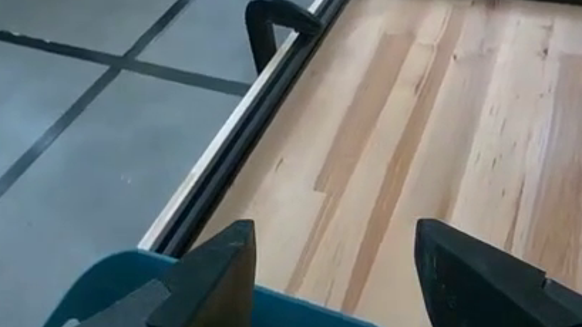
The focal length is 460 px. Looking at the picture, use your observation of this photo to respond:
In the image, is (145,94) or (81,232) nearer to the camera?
(81,232)

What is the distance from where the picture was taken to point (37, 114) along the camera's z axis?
1.90 metres

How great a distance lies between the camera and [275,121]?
1.479ft

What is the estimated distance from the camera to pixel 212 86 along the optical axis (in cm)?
185.1

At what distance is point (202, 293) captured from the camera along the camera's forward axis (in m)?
0.07

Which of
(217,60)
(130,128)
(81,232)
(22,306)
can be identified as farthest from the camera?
(217,60)

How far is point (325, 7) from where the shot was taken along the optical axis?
0.54 meters

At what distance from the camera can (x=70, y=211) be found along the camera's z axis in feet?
5.06

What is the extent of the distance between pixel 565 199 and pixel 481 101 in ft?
0.40

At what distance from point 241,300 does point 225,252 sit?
0.01 metres

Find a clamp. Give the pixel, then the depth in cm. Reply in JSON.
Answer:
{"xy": [268, 23], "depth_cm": 52.9}

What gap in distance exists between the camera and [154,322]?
0.06m

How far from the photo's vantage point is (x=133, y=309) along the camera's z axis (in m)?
0.06

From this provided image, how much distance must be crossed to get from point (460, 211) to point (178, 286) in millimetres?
326

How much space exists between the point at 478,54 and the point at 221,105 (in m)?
1.38

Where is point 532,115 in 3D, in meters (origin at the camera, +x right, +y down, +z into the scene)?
(0.218, -0.043, 0.408)

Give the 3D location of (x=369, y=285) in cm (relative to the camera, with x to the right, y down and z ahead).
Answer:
(5.7, 8.8, 33.2)
